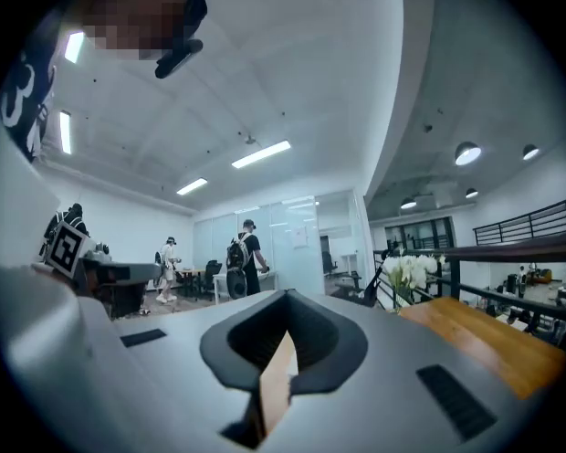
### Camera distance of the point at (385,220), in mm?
Roughly 4608 millimeters.

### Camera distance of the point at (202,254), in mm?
Roughly 4419 millimeters.

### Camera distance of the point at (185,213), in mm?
Roughly 4760 millimeters.

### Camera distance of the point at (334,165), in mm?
Roughly 3024 millimeters.

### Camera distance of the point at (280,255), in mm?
Roughly 3297 millimeters.

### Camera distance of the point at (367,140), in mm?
Roughly 1678 millimeters.

